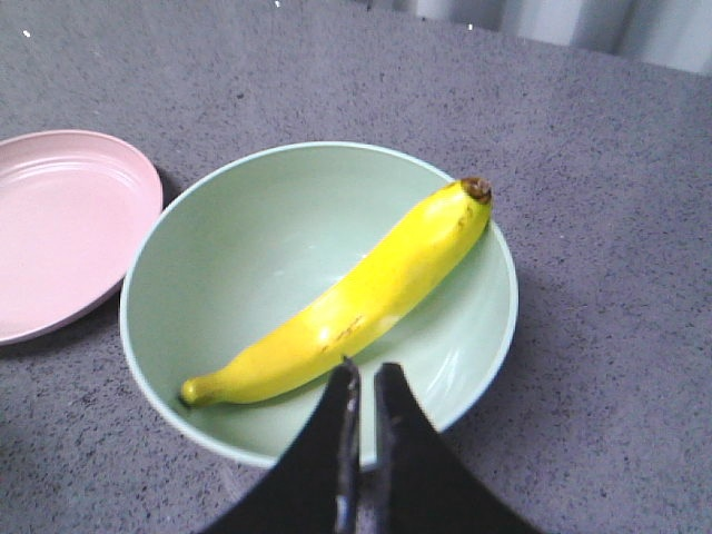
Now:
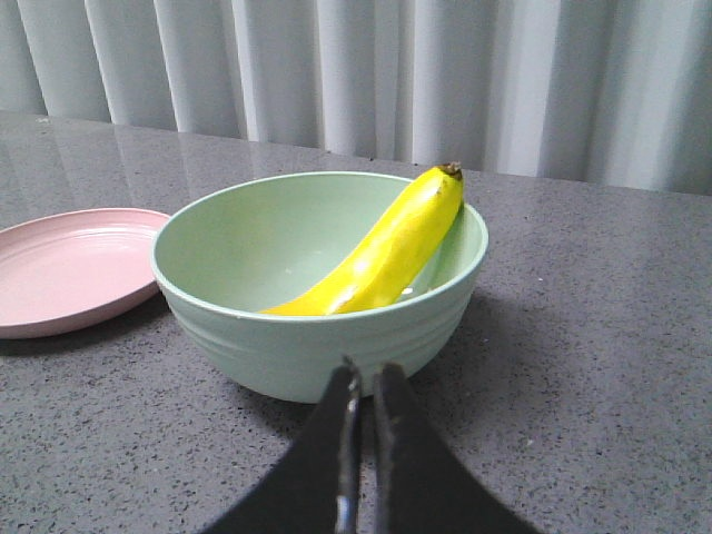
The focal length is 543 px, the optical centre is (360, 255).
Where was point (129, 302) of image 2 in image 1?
[109, 290]
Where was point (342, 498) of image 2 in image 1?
on the gripper
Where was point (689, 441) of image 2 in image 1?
[693, 478]
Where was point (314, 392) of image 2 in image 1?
hidden
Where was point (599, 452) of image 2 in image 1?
[603, 493]
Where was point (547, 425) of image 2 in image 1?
[555, 458]
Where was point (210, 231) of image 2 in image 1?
[189, 234]
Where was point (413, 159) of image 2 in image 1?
[419, 11]
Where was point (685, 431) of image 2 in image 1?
[690, 465]
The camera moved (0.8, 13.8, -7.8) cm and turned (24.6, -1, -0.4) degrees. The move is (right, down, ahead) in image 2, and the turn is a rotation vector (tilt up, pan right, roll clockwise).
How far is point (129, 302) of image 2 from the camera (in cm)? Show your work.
Match in image 1: (109, 290)
Lens distortion: small
With the camera's turn undone = (109, 290) rotated by (-24.6, 1, 0.4) degrees = (87, 544)
Parallax in y = 544 - 302 = 242 px
Pixels from centre = 544 - 255 = 289 px
Depth = (focal length * move down - pixels from centre * move ahead) / parallax = (543 * 13.8 - 289 * (-7.8)) / 242 = (7493.4 - (-2254.2)) / 242 = 9747.6 / 242 = 40.3 cm
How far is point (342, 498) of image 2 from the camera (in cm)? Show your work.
Match in image 1: it moves with the camera, so can't triangulate
Depth: about 6.9 cm
